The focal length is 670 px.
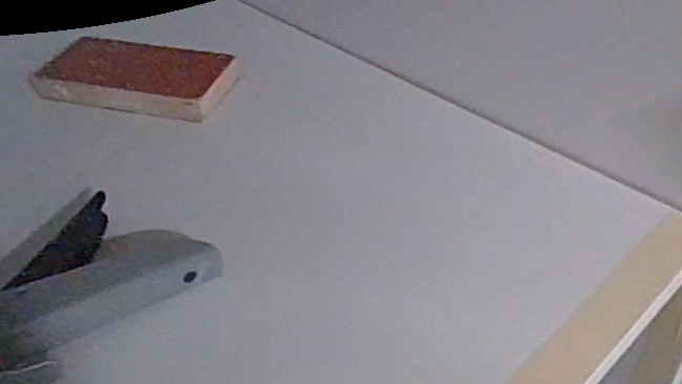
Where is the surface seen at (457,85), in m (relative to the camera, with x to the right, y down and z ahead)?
(0.083, -0.075, 0.477)

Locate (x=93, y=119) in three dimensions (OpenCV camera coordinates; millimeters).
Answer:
(-173, -51, 471)

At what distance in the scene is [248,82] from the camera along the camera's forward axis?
0.497 m

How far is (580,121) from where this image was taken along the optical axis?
1.385ft

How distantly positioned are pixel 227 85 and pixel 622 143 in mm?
273

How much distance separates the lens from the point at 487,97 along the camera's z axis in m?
0.463

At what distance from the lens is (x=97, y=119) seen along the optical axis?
472 millimetres

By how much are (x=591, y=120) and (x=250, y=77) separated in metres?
0.240

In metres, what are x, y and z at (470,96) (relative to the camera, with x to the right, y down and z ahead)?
(0.091, -0.067, 0.472)

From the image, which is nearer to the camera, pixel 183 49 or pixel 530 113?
pixel 530 113

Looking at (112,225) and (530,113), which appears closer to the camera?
(112,225)

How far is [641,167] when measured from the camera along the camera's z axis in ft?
1.325

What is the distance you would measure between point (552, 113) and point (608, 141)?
3.9cm

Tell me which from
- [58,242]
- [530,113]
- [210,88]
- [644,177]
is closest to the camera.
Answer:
[58,242]

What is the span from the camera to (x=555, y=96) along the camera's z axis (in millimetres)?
430

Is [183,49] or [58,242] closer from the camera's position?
[58,242]

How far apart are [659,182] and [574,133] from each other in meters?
0.059

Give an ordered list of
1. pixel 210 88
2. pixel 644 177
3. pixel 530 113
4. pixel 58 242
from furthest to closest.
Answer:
pixel 210 88
pixel 530 113
pixel 644 177
pixel 58 242

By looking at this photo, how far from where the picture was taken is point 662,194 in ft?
1.308

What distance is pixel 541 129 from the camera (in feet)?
1.454

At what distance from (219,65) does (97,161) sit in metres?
0.122

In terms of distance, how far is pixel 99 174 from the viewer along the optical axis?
0.423 meters

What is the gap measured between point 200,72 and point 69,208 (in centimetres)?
15.8
